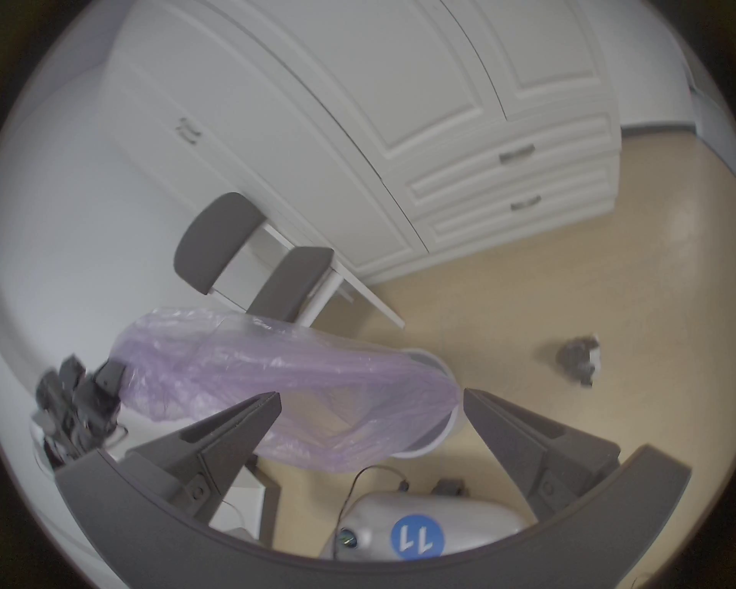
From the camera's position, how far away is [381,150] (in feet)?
1.60

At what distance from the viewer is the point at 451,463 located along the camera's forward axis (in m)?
0.41

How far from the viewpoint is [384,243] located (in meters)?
0.79

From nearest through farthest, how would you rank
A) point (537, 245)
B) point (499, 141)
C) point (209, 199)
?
1. point (499, 141)
2. point (537, 245)
3. point (209, 199)

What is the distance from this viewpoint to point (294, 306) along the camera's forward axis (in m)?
0.47

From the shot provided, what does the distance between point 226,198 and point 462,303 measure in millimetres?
946

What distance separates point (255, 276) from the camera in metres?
1.19

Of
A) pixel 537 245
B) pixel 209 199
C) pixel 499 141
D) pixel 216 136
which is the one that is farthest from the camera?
pixel 209 199

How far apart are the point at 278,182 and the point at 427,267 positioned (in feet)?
2.28

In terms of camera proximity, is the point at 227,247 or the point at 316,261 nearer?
the point at 316,261

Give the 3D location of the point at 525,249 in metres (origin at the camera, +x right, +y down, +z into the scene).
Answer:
(0.582, -0.167, 0.605)

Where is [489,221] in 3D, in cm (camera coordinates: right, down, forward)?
(42.9, -25.8, 61.2)

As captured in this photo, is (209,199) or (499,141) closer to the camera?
(499,141)

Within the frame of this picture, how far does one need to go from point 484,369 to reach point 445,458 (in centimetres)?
27.5

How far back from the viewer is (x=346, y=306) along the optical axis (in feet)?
3.55

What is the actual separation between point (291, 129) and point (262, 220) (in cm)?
35.5

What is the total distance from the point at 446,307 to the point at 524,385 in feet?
1.21

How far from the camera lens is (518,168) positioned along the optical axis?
432mm

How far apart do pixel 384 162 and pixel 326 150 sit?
176 mm

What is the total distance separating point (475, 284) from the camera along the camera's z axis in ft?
2.21

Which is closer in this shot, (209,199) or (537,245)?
(537,245)

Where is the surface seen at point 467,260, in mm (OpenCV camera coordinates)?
(404, -141, 752)

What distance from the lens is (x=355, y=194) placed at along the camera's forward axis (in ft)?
2.03
